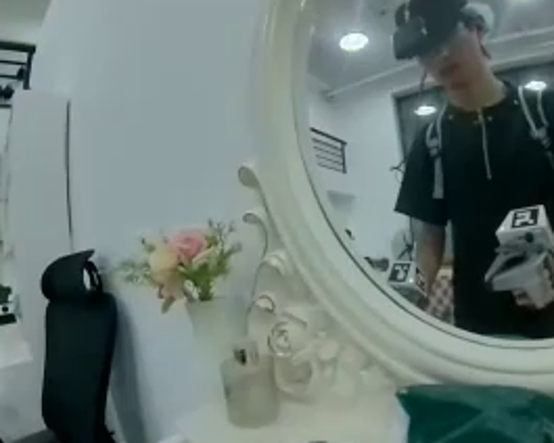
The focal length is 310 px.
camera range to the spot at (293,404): 35.0 centimeters
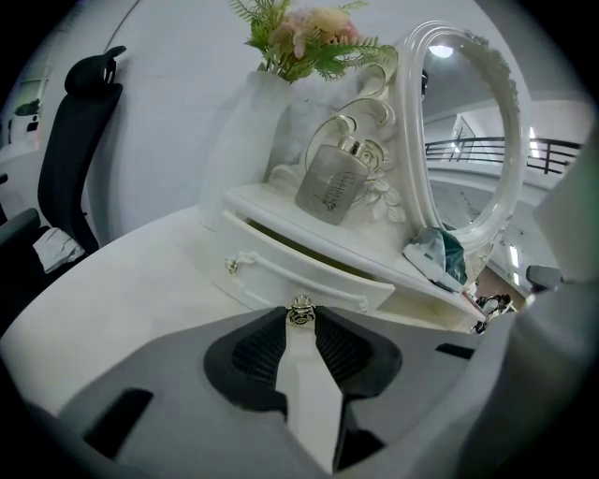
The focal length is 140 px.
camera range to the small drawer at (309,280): 10.9 centimeters
